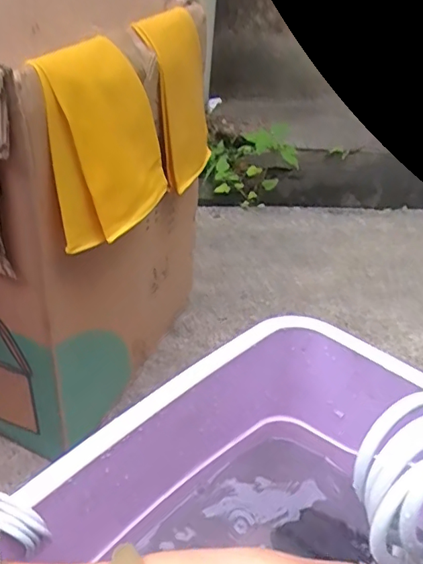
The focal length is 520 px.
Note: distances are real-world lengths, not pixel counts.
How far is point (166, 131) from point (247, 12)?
1727 mm

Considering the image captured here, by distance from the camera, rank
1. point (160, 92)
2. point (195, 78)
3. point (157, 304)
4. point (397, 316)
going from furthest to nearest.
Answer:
point (397, 316)
point (157, 304)
point (195, 78)
point (160, 92)

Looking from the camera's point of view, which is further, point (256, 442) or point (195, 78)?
point (195, 78)

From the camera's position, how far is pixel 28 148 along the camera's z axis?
582 millimetres

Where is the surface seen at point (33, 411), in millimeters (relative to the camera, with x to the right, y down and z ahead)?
(-314, 229, 915)

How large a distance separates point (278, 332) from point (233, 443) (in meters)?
0.158

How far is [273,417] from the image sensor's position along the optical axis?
692mm

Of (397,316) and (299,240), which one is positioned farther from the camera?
(299,240)

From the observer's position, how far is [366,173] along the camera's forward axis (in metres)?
2.239

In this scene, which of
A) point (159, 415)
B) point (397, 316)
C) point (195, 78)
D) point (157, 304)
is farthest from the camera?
point (397, 316)

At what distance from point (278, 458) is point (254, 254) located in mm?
1017

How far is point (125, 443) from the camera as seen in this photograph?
48.2 cm

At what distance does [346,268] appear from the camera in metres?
1.589

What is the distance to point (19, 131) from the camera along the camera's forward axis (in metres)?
0.565

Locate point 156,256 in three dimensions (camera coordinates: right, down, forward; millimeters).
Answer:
(-110, -50, 1045)

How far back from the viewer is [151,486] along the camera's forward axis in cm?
55.7

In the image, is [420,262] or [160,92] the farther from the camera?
[420,262]

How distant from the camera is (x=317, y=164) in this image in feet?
7.125

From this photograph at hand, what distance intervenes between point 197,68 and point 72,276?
426 mm

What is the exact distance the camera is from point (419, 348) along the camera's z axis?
1304mm

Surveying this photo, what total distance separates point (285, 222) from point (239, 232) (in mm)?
182

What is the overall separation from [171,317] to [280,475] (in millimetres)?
619

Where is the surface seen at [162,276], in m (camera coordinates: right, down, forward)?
(-0.109, -0.013, 1.146)
